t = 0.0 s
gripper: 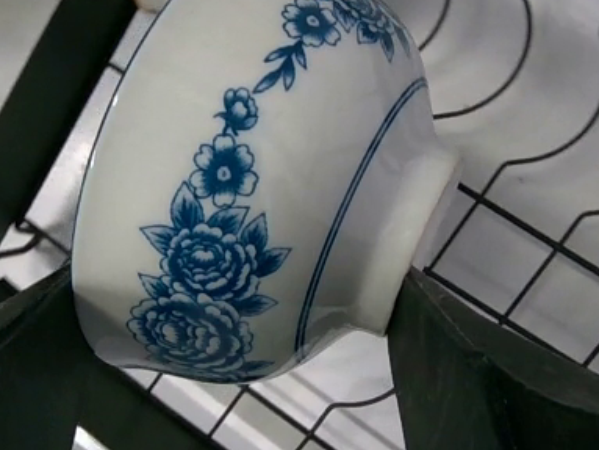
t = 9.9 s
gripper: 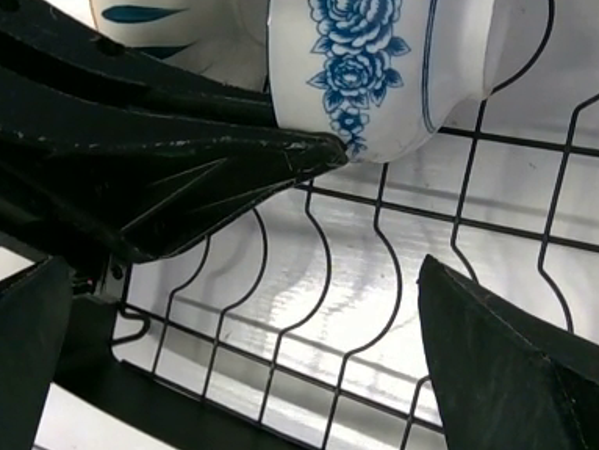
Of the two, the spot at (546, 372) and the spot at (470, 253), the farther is the spot at (470, 253).
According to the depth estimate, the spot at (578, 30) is 25.1 centimeters from the camera.
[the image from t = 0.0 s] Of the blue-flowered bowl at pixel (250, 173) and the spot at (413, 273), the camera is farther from the spot at (413, 273).
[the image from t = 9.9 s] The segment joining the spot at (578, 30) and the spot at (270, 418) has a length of 23.0 centimeters.
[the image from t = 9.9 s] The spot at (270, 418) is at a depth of 32.3 centimeters.
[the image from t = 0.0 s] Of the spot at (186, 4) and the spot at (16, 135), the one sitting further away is the spot at (16, 135).
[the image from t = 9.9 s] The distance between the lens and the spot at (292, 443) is 31.3 centimeters.
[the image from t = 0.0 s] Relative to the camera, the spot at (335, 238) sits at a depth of 11.6 centimeters.
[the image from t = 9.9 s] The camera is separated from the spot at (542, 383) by 8.5 centimeters.
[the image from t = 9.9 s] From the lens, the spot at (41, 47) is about 17.4 centimeters away.
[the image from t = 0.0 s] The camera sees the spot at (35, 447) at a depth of 10.9 centimeters.
